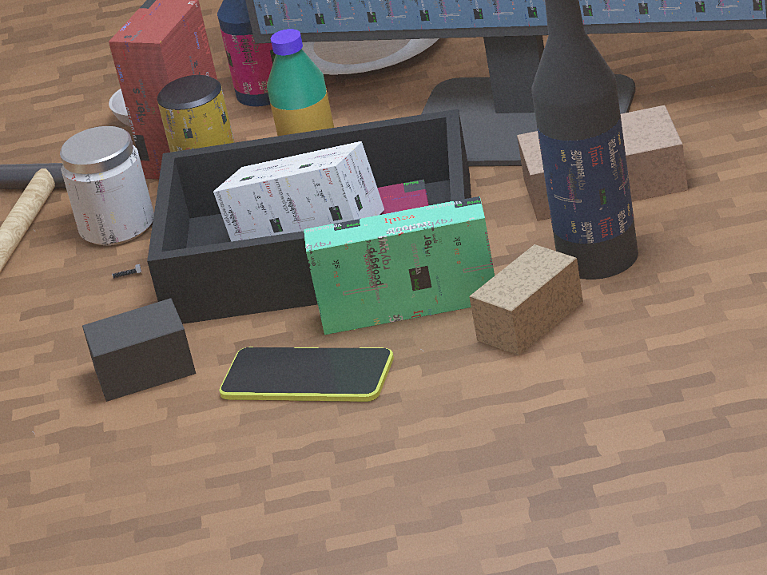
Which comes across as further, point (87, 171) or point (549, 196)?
point (87, 171)

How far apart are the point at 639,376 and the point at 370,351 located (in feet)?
0.819

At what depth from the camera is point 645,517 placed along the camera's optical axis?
1.863 m

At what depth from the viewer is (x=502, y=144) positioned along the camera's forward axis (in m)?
2.369

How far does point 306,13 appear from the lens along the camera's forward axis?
94.53 inches

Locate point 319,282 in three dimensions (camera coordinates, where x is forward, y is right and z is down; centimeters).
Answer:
(212.3, -5.8, -0.5)

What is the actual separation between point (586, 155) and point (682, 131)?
0.973 ft

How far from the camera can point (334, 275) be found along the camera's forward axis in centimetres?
212.0

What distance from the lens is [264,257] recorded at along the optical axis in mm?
2170

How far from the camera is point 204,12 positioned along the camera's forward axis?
108.82 inches

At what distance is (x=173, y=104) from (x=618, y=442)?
2.077 ft

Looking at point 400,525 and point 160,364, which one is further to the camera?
point 160,364

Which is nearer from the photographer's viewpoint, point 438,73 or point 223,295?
point 223,295

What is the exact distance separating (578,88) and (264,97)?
1.884 ft

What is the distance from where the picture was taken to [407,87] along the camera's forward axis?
99.43 inches

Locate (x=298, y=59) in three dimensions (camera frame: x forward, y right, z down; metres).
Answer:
(2.305, -0.084, -0.226)

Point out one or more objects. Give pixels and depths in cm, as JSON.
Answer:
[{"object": "bolt", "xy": [129, 272], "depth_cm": 229.5}]

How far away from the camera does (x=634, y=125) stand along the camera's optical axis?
7.446ft
